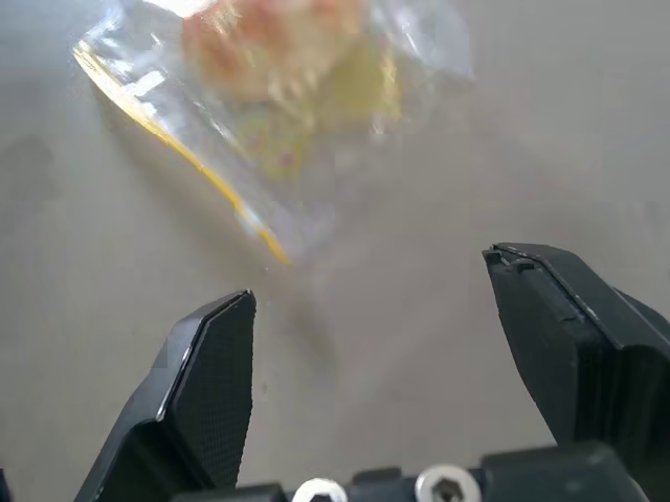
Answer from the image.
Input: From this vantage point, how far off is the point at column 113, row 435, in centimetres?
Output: 6.0 cm.
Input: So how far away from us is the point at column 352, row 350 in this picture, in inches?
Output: 5.5 in.
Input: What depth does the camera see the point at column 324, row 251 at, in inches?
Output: 6.5 in.
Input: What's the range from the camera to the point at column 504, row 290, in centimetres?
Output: 8.8 cm.
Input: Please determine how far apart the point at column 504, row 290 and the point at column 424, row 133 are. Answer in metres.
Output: 0.115 m.
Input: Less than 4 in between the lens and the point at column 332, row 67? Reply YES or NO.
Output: NO.
